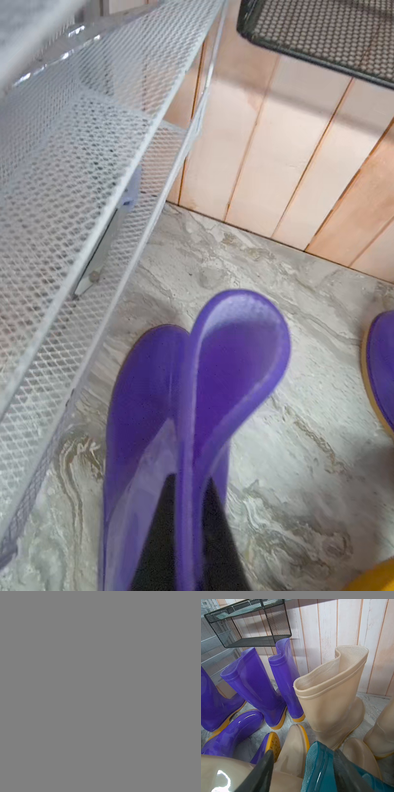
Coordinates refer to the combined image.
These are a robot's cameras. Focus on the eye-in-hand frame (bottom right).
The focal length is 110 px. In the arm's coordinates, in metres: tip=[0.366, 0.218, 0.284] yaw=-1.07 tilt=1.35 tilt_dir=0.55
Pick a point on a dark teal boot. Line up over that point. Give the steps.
Dark teal boot: pixel (323, 776)
Where the gripper would land: (318, 784)
Error right in the picture ≈ 0.008 m
Error up in the picture ≈ 0.008 m
Picture right, in the arm's axes = (cos(yaw), sin(yaw)) = (cos(-1.07), sin(-1.07)) = (0.480, -0.877)
Picture up, in the arm's axes = (-sin(yaw), cos(yaw)) = (0.877, 0.480)
Move = error right * picture right + error up * picture up = 0.008 * (0.480, -0.877) + 0.008 * (0.877, 0.480) = (0.011, -0.003) m
New position = tip + move = (0.366, 0.218) + (0.011, -0.003) = (0.377, 0.215) m
Length of the move = sqrt(0.011^2 + (-0.003)^2) = 0.011 m
Lined up to begin with (within 0.02 m)? 0.011 < 0.02, so yes
